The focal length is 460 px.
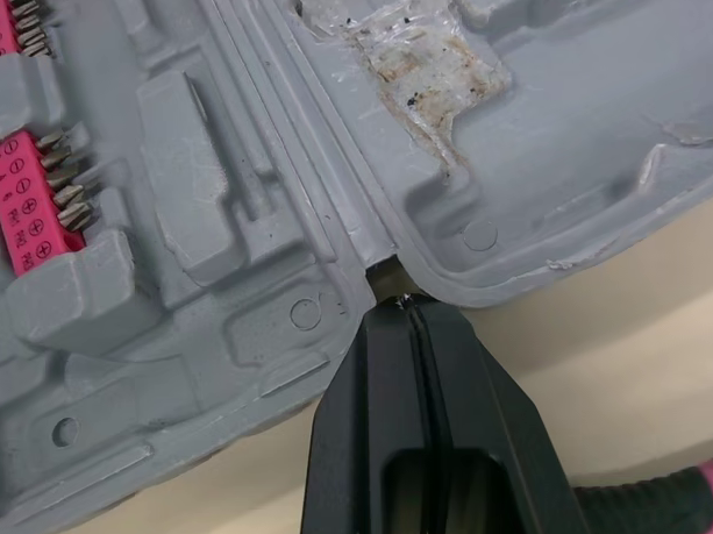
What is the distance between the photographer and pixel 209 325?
0.117 metres

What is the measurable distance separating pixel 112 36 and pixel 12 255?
84 millimetres

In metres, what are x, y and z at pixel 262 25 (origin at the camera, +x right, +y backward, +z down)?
(-0.026, -0.125, -0.067)

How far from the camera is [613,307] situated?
4.25 inches

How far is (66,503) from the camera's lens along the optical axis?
9.6 cm

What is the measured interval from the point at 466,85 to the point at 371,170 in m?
0.041

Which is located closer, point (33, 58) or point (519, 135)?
point (519, 135)

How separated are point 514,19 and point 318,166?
7.0 centimetres

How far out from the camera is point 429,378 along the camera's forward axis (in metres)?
0.067

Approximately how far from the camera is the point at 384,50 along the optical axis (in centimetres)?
12.7

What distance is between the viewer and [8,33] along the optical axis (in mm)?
152

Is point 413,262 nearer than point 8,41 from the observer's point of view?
Yes

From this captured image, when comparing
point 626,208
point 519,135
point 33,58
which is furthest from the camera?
point 33,58

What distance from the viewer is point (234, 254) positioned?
11.3 centimetres

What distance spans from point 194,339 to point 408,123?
0.076 m

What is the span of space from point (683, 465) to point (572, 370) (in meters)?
0.029

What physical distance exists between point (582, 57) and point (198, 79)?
4.34 inches

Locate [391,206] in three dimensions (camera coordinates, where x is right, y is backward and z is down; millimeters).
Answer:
(8, -100, -13)

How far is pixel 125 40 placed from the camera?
0.157 metres

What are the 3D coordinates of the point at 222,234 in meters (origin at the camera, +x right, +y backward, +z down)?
(-0.033, -0.112, -0.008)

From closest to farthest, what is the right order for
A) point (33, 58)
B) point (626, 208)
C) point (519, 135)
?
1. point (626, 208)
2. point (519, 135)
3. point (33, 58)

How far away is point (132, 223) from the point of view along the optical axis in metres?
0.130

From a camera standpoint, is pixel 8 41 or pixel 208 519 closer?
pixel 208 519
